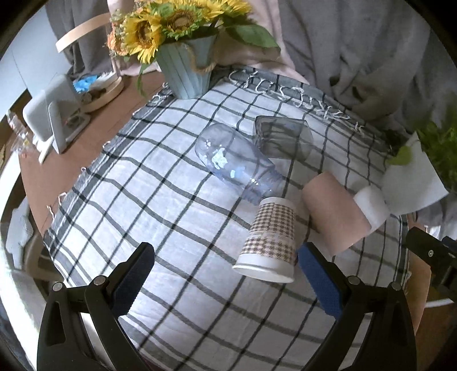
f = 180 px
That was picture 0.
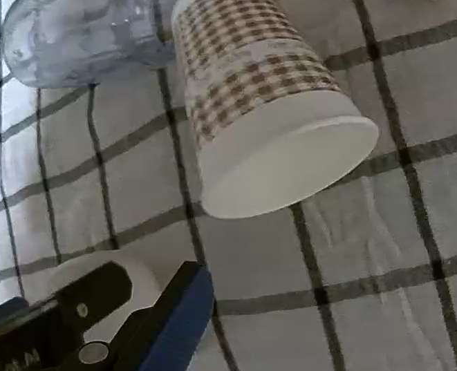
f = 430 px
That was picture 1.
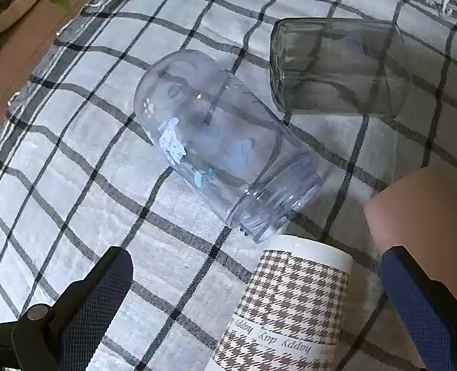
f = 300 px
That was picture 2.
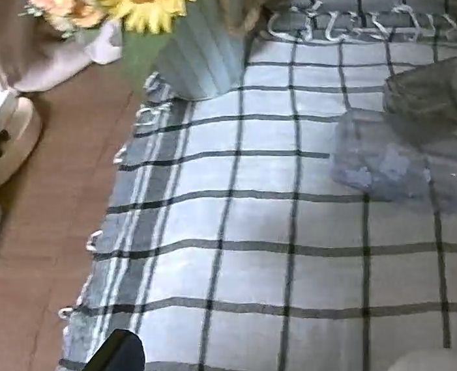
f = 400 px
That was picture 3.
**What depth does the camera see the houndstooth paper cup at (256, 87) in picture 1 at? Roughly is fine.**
I'd estimate 14 cm.

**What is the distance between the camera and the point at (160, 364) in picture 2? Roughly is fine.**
The depth is 19 cm.

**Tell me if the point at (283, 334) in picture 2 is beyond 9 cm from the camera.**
Yes

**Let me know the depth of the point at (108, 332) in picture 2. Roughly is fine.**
Close to 20 cm.

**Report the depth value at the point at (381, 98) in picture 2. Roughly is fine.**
I'd say 19 cm.

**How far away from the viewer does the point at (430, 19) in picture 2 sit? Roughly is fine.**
Approximately 23 cm.

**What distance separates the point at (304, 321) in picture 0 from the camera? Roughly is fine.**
It's 18 cm away.

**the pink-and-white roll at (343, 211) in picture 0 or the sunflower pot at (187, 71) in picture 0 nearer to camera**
That's the pink-and-white roll.

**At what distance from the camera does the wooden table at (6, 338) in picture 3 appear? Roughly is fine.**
Roughly 34 cm from the viewpoint.

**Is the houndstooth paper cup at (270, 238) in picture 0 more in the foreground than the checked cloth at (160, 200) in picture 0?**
Yes

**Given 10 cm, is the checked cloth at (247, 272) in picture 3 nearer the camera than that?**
No

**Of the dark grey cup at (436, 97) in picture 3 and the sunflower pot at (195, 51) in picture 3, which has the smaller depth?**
The dark grey cup, it seems.

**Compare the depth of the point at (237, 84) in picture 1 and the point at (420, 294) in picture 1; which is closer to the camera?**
The point at (237, 84) in picture 1 is the nearer one.

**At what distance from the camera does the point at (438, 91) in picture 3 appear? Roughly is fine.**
Its depth is about 34 cm.

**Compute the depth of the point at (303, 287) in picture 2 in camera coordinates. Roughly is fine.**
14 cm, roughly.

